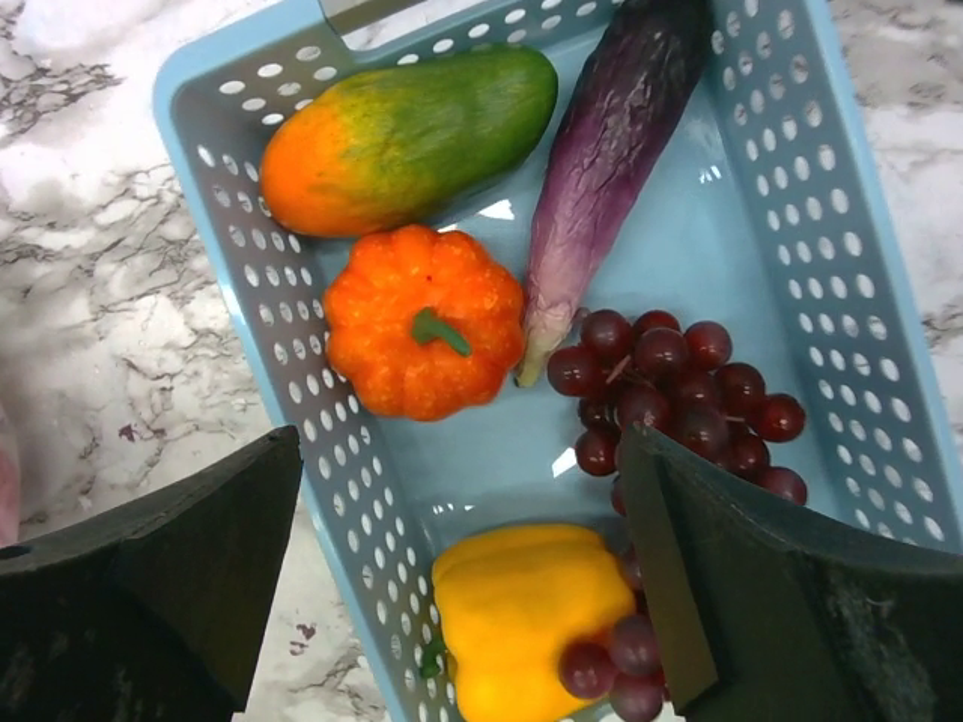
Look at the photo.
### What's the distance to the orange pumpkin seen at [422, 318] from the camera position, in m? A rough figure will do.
0.22 meters

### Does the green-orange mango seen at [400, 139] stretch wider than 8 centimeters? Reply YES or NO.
NO

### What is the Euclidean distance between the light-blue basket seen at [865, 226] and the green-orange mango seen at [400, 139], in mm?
156 millimeters

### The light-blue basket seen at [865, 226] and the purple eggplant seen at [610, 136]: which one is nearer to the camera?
The light-blue basket

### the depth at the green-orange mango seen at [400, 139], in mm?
207 millimeters

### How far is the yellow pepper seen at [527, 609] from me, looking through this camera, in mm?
220 millimeters

